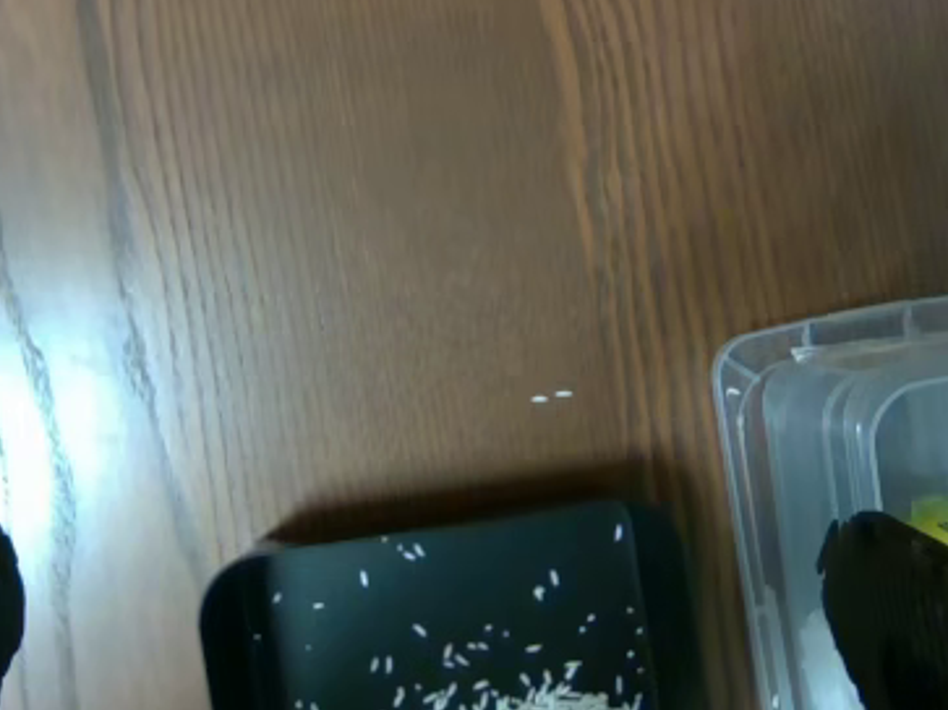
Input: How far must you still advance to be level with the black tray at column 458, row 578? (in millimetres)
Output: around 195 mm
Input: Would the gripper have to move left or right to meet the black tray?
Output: right
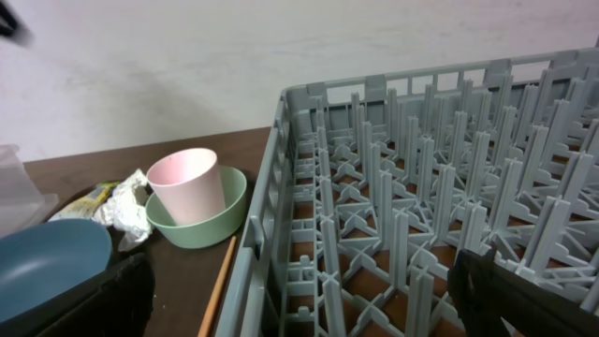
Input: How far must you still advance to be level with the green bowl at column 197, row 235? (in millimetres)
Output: around 185 mm
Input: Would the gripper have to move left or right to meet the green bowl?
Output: left
